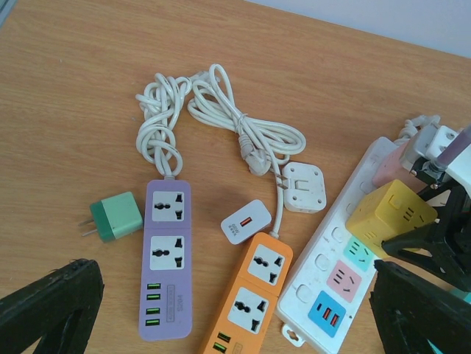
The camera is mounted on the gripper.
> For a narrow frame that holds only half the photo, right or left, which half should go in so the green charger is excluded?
Right
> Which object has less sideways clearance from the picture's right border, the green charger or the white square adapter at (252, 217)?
The white square adapter
